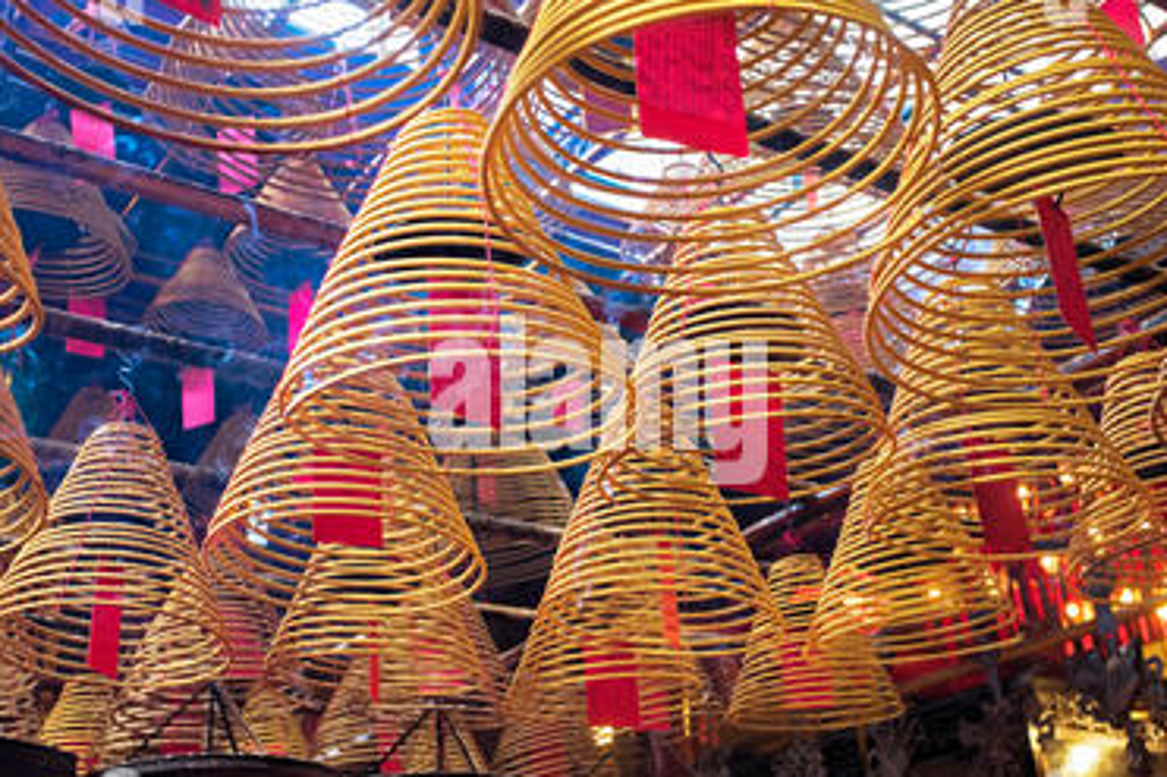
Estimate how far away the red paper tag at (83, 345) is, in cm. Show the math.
Opposite edges: (87, 296), (84, 357)
Actual span ~ 31.6 cm
Span in pixels = sqrt((87 - 84)**2 + (357 - 296)**2) = 61 px
Focal length ~ 1270 px
Depth = focal length * actual span / span in pixels = 1270 * 31.6 / 61 = 657.9 cm
